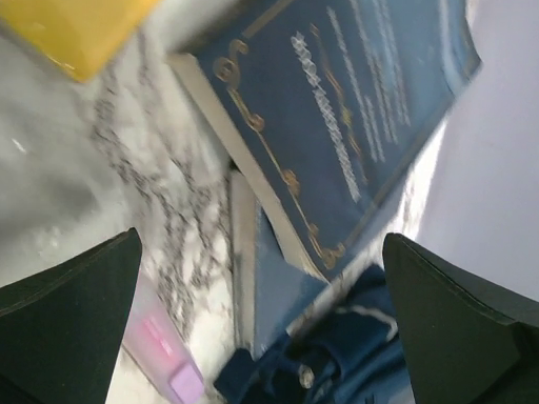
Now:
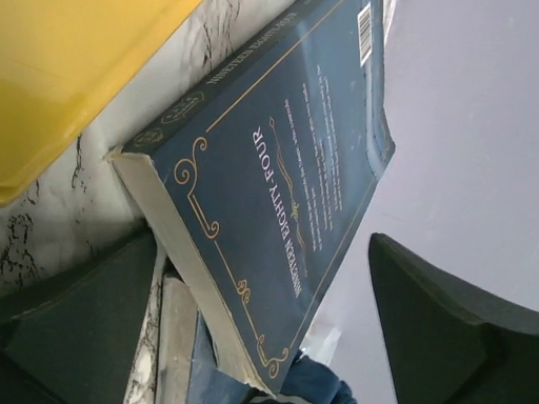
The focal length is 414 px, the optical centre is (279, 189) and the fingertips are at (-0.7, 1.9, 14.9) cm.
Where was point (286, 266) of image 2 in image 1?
[339, 168]
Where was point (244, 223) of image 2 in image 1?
[288, 121]
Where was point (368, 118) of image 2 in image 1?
[444, 30]
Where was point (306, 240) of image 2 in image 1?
[363, 148]
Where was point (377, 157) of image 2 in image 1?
[457, 73]
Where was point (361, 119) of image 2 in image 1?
[433, 31]
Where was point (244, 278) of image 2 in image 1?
[291, 170]
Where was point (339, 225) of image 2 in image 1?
[406, 140]
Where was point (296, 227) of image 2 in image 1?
[349, 133]
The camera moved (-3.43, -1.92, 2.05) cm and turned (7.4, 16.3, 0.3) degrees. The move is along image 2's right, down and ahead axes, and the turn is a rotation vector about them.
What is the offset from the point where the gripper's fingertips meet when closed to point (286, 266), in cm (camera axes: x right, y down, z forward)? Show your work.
Same point in image 1: (339, 168)
Lens distortion: small
With the camera's turn undone = (339, 168) rotated by (-7.4, -16.3, -0.3) degrees = (220, 222)
Disparity in x = 220 - 286 = -66 px
Pixels from centre = 220 - 279 = -59 px
Depth = (focal length × move right - pixels from centre × move ahead) / disparity = (414 × (-3.43) - (-59) × 2.05) / (-66) = (-1420.02 - (-120.95)) / (-66) = -1299.07 / (-66) = 19.7 cm
Right of the camera = (x - centre x) × depth / focal length = (286 - 279) × 19.7 / 414 = 0.3 cm
Down from the camera = (y - centre y) × depth / focal length = (266 - 189) × 19.7 / 414 = 3.7 cm
From the fingertips = (right, down, depth) - fingertips = (0.3, 3.7, 19.7) - (-0.7, 1.9, 14.9) = (1.0, 1.8, 4.8) cm
Would the fingertips close on that exact spot? no
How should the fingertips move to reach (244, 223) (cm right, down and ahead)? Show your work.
Same point in image 1: (288, 121)
Lens distortion: small
With the camera's turn undone = (288, 121) rotated by (-7.4, -16.3, -0.3) degrees = (168, 174)
Disparity in x = 168 - 244 = -76 px
Pixels from centre = 168 - 279 = -111 px
Depth = (focal length × move right - pixels from centre × move ahead) / disparity = (414 × (-3.43) - (-111) × 2.05) / (-76) = (-1420.02 - (-227.55)) / (-76) = -1192.47 / (-76) = 15.7 cm
Right of the camera = (x - centre x) × depth / focal length = (244 - 279) × 15.7 / 414 = -1.3 cm
Down from the camera = (y - centre y) × depth / focal length = (223 - 189) × 15.7 / 414 = 1.3 cm
From the fingertips = (right, down, depth) - fingertips = (-1.3, 1.3, 15.7) - (-0.7, 1.9, 14.9) = (-0.6, -0.6, 0.8) cm
Would the fingertips close on that exact spot? maybe
